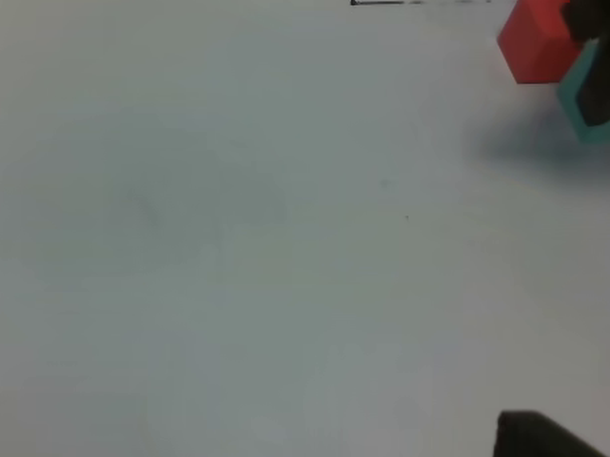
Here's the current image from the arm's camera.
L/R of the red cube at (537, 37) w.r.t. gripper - right
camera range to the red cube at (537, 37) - 18.9 inches
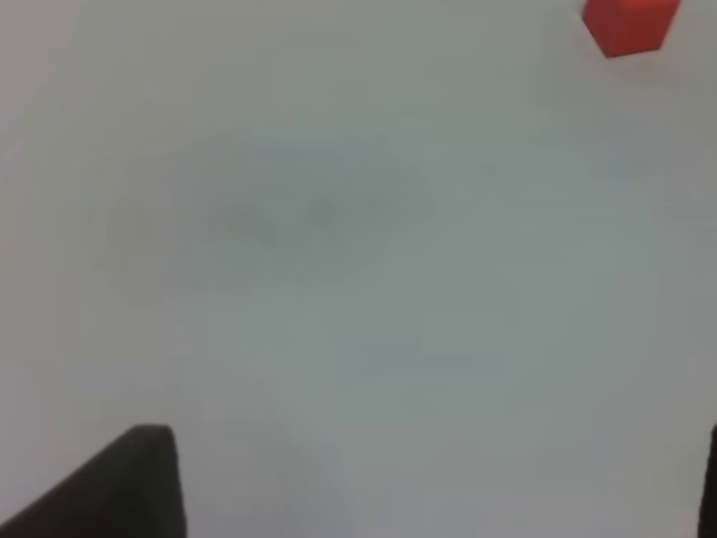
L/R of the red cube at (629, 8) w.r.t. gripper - right
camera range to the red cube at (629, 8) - 19.1 inches
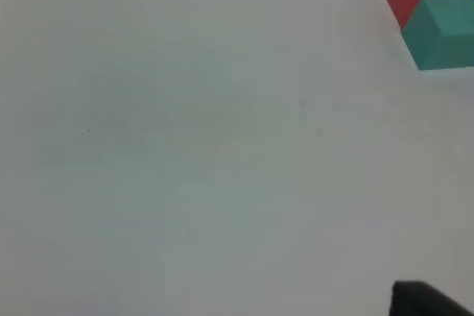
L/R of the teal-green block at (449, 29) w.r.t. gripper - right
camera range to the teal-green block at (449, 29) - 18.0 inches
